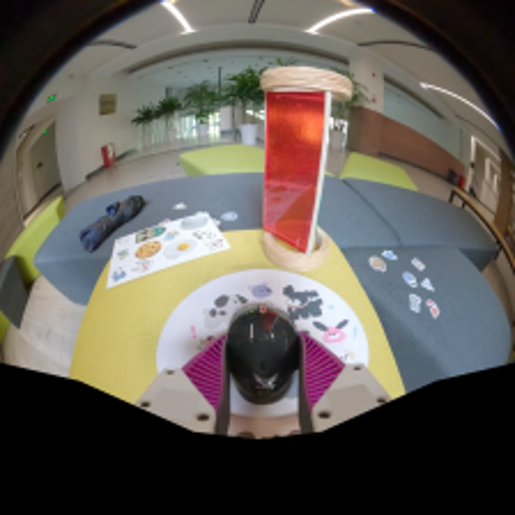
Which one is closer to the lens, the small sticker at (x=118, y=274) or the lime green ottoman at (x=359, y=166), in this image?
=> The small sticker
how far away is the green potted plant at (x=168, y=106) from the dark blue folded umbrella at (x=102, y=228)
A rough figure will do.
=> 6.04 m
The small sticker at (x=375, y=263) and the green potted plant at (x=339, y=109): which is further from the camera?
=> The green potted plant
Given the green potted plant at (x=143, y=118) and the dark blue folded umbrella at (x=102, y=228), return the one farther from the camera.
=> The green potted plant
